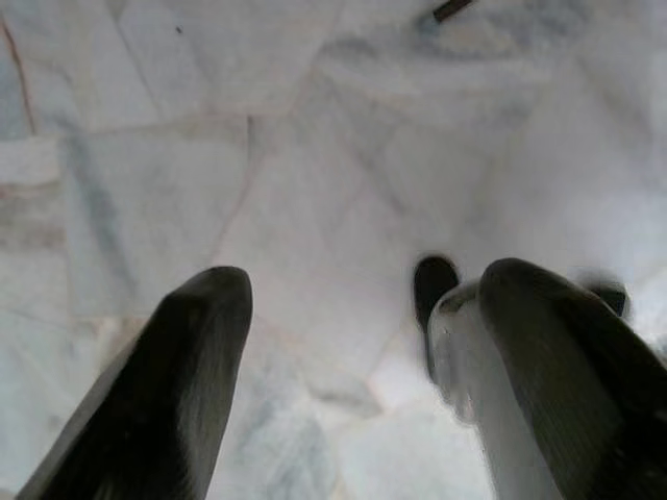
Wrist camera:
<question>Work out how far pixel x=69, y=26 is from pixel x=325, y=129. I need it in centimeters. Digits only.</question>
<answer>48.1</answer>
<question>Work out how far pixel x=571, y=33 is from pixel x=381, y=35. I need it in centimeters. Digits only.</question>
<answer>27.1</answer>
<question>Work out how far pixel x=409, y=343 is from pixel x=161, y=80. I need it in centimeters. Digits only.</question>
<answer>57.3</answer>
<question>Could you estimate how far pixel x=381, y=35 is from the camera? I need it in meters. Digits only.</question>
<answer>0.634</answer>
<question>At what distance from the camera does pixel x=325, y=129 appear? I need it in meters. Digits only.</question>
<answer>0.649</answer>
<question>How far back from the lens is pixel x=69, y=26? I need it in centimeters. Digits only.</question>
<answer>71.9</answer>
